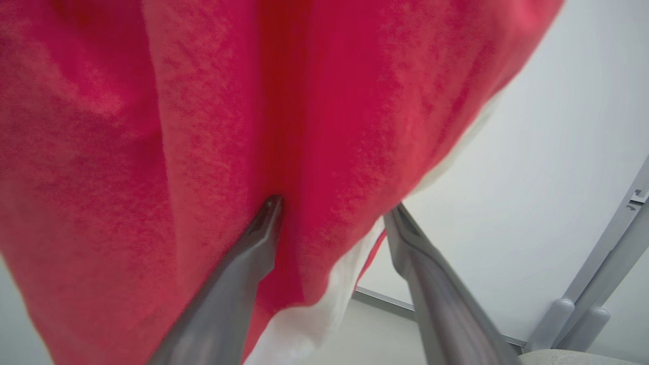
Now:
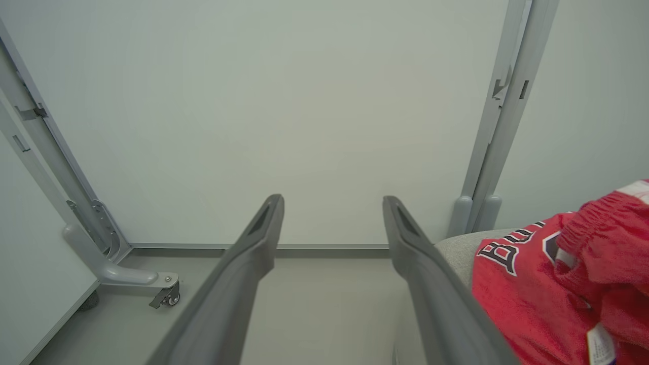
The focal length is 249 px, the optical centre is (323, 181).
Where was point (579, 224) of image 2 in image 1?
out of view
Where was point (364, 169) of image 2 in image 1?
[458, 237]
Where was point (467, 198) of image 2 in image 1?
[569, 303]
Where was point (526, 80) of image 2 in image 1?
out of view
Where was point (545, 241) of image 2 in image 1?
out of view
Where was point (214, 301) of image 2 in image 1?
on the gripper
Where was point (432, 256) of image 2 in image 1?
on the gripper
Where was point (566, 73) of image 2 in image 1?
out of view
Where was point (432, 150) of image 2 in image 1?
[542, 239]
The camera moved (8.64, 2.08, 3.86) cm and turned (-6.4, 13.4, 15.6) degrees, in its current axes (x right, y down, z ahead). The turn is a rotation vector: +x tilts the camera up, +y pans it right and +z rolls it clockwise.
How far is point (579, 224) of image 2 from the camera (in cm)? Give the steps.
Same point in image 1: out of view, so can't triangulate
Depth by eye ≈ 17.0 cm
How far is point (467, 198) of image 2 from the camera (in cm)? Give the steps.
Same point in image 1: (569, 303)
Lens distortion: too large to triangulate
Depth by eye ≈ 58.6 cm
